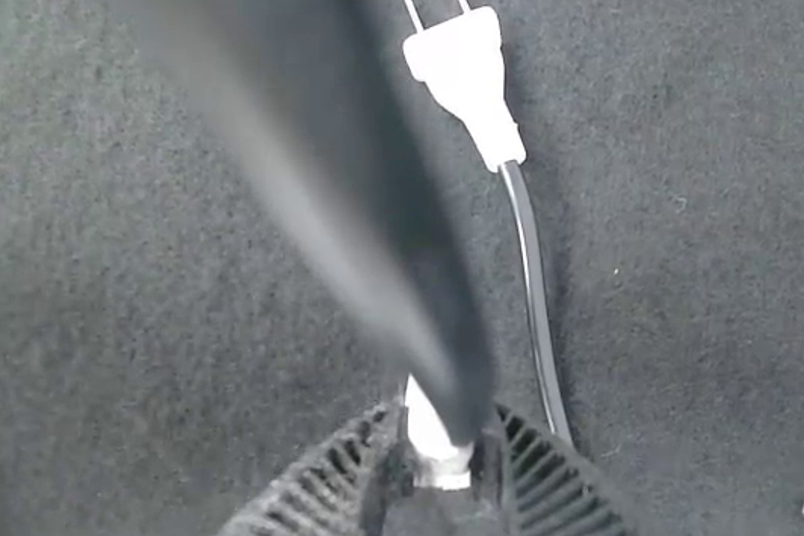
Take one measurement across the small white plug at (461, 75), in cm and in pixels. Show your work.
Real span ≈ 2.0 cm
Endpoints: (427, 83), (504, 67)
Span in pixels = sqrt((504 - 427)^2 + (83 - 67)^2) = 79 px
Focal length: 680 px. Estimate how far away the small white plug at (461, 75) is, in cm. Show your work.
Depth = focal length * real span / span in pixels = 680 * 2.0 / 79 = 17.2 cm
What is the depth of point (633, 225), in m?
0.172
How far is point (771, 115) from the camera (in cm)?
17.0
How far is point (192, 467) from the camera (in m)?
0.179
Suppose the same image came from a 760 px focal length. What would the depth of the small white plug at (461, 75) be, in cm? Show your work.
Depth = focal length * real span / span in pixels = 760 * 2.0 / 79 = 19.2 cm
